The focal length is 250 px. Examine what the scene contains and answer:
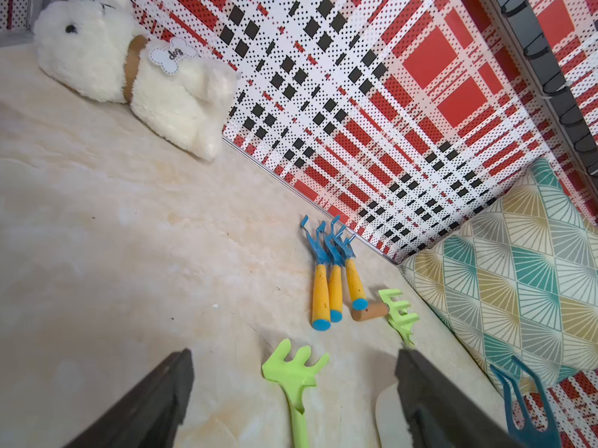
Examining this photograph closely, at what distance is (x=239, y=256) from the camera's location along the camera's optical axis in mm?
333

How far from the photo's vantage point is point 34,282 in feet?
0.593

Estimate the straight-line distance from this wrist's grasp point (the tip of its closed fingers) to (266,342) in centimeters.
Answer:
20.7

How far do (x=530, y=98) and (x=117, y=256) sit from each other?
0.727 m

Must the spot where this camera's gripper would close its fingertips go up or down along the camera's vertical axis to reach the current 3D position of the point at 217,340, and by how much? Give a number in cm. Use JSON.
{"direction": "down", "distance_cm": 5.8}

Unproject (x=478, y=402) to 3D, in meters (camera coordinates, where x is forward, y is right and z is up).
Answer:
(0.553, 0.385, -0.359)

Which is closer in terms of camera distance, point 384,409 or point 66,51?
point 66,51

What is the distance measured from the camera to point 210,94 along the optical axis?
31.5 cm

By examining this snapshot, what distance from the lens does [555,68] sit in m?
0.430

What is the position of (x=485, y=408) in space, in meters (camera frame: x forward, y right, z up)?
(0.557, 0.403, -0.375)

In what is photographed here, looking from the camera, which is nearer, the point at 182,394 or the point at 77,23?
the point at 182,394

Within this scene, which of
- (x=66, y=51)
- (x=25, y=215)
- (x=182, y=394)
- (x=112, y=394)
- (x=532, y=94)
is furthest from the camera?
(x=532, y=94)

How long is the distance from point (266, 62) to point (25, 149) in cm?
37.5

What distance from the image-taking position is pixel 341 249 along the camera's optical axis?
507 millimetres

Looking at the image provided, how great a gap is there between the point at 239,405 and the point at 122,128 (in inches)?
13.41

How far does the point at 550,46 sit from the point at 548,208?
0.965 feet

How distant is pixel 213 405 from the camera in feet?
0.698

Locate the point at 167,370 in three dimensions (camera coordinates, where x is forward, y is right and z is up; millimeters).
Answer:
(83, -44, -45)

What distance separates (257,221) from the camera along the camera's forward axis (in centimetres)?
40.6

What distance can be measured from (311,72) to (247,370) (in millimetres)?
471

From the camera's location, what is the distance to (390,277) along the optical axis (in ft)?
2.099

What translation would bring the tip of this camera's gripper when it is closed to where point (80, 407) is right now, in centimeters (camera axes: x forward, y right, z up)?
(6.5, -14.0, -6.2)

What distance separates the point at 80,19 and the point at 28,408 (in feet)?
1.129

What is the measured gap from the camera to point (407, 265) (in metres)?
0.701

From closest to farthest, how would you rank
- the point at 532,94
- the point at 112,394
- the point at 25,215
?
1. the point at 112,394
2. the point at 25,215
3. the point at 532,94

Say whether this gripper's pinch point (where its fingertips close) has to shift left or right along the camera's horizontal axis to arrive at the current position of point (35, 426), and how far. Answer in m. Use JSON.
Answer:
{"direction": "left", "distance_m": 0.152}

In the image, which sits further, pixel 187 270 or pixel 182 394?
pixel 187 270
